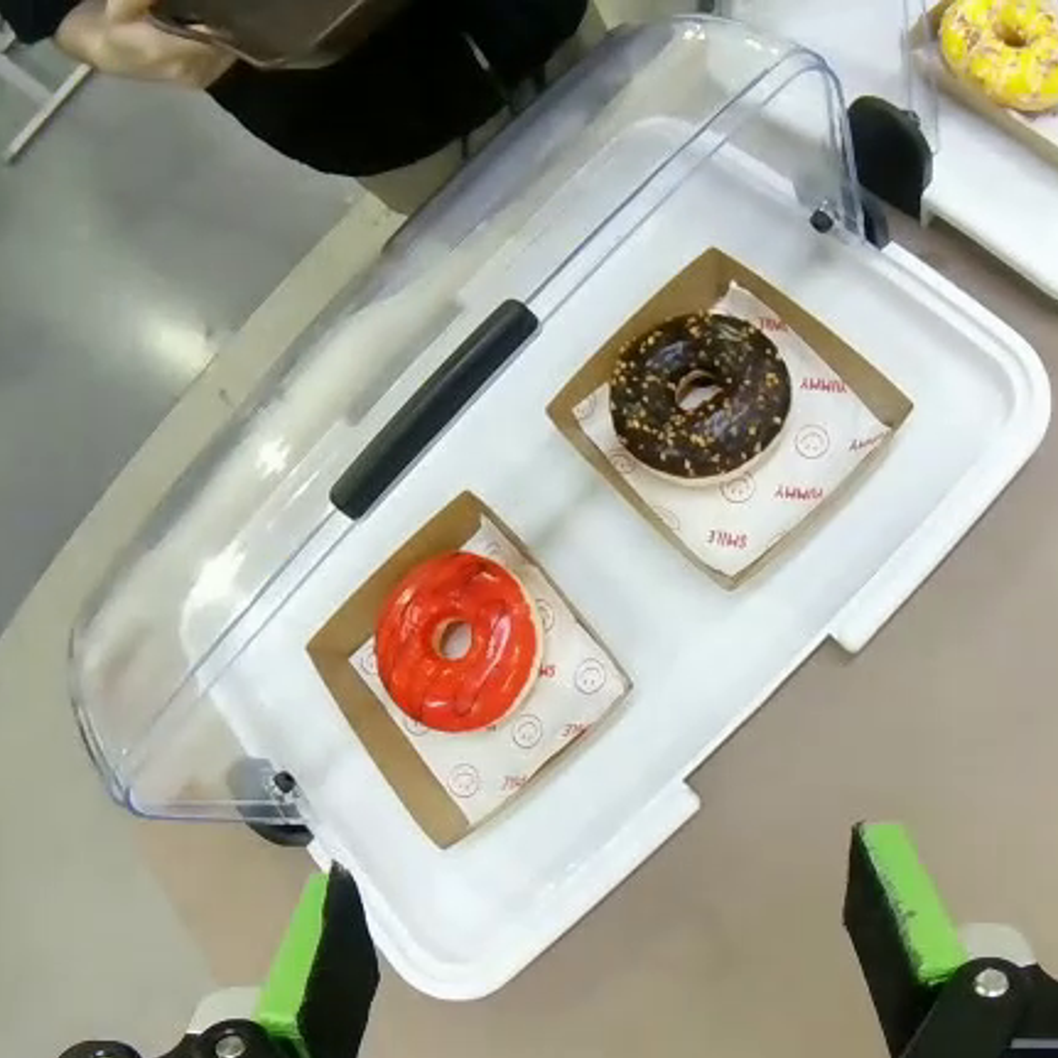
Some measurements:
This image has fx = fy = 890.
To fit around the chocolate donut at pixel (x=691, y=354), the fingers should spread 0.091 meters.
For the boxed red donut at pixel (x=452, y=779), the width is 0.131 meters.
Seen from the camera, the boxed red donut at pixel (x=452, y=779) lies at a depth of 0.461 meters.
